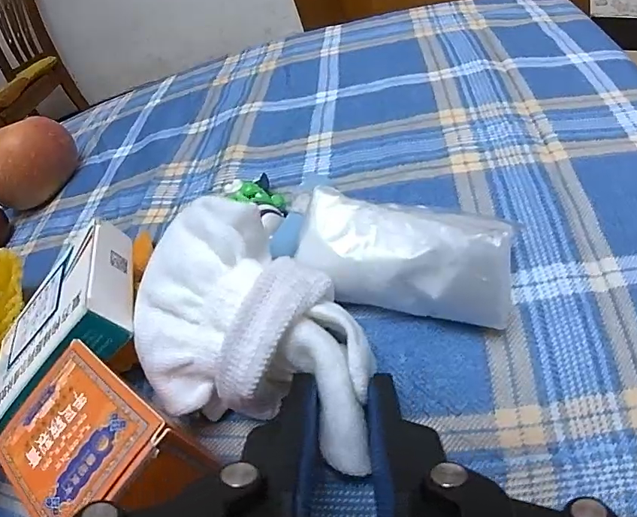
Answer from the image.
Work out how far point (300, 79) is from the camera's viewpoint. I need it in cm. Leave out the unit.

28.7

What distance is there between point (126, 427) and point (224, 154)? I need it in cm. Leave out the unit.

17.9

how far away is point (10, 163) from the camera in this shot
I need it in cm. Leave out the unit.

26.4

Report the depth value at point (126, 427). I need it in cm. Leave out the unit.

9.6

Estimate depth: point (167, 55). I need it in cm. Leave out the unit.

161.8

